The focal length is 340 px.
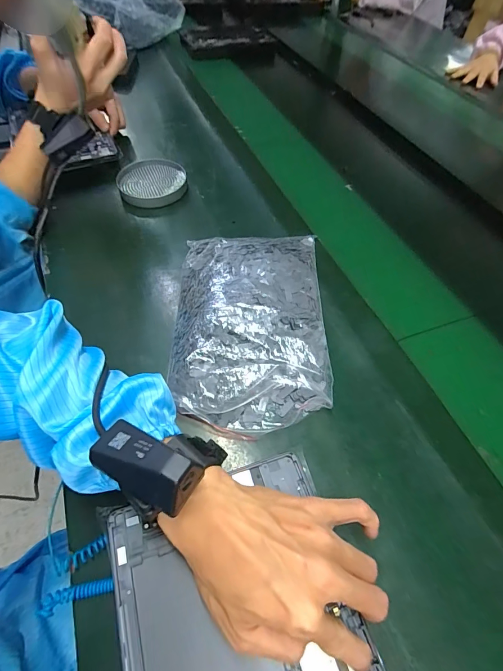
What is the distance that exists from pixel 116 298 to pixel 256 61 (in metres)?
0.828

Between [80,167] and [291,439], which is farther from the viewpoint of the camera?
[80,167]

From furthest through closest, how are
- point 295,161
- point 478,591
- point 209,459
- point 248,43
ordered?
point 248,43 > point 295,161 > point 478,591 > point 209,459

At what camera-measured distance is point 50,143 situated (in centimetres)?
44.6

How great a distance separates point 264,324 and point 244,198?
0.281m

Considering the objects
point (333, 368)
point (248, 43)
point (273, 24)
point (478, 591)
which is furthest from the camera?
point (273, 24)

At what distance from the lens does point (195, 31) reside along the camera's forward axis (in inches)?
40.84

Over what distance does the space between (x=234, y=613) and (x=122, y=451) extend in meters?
0.120

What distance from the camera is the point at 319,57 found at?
1413 mm

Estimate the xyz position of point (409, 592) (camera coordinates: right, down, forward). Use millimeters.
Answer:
(132, 213, 287)

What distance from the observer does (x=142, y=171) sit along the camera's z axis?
0.603 metres

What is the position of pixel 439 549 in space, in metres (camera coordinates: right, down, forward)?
(0.165, 0.188, 0.303)

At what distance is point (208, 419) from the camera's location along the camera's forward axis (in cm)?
35.6

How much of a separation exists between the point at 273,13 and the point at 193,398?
1.553 meters

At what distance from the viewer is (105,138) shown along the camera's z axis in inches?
24.37

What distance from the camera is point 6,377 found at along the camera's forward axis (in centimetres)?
25.4

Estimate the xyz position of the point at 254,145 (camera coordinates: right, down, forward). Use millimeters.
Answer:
(5, -402, 722)

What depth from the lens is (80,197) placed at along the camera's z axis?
59.3cm

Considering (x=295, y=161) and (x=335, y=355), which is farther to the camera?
(x=295, y=161)

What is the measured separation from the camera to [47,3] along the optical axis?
44.3 cm

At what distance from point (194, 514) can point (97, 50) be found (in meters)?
0.528

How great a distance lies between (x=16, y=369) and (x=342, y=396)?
30.7cm

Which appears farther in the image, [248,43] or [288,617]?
[248,43]
